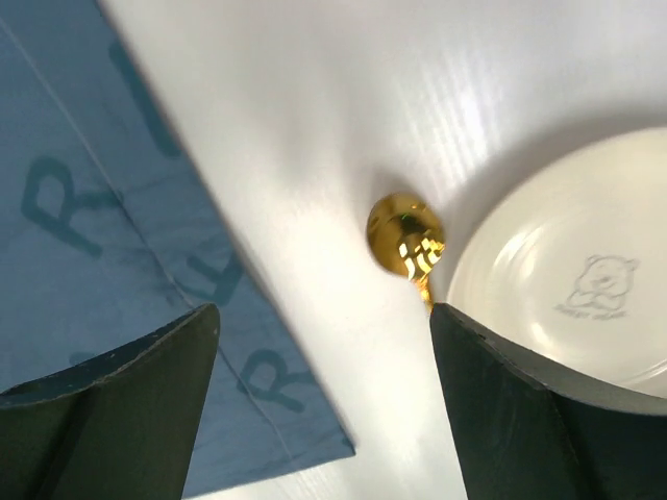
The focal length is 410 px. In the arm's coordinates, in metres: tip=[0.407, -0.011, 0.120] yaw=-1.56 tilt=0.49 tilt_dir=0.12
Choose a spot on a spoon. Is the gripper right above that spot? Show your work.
Spoon: at (403, 229)
Where the gripper would land: (335, 224)
Error right in the image ≈ 0.036 m
Error up in the image ≈ 0.008 m
Image right, in the arm's axes = (cos(yaw), sin(yaw)) = (cos(-1.56), sin(-1.56)) = (0.011, -1.000)
Image up, in the arm's axes = (-sin(yaw), cos(yaw)) = (1.000, 0.011)
Move = error right × image right + error up × image up = 0.036 × (0.011, -1.000) + 0.008 × (1.000, 0.011) = (0.008, -0.036) m
New position = tip + move = (0.407, -0.011) + (0.008, -0.036) = (0.415, -0.047) m
Distance to move = √(0.008² + (-0.036)²) = 0.037 m
Lined up (within 0.02 m)? 0.037 ≥ 0.02, so no
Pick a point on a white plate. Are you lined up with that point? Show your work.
White plate: at (561, 271)
Where the gripper would land: (335, 224)
Error right in the image ≈ 0.137 m
Error up in the image ≈ -0.025 m
Image right, in the arm's axes = (cos(yaw), sin(yaw)) = (cos(-1.56), sin(-1.56)) = (0.011, -1.000)
Image up, in the arm's axes = (-sin(yaw), cos(yaw)) = (1.000, 0.011)
Move = error right × image right + error up × image up = 0.137 × (0.011, -1.000) + (-0.025) × (1.000, 0.011) = (-0.023, -0.137) m
New position = tip + move = (0.407, -0.011) + (-0.023, -0.137) = (0.384, -0.148) m
Distance to move = √((-0.023)² + (-0.137)²) = 0.139 m
Lined up (within 0.02 m)? 0.139 ≥ 0.02, so no
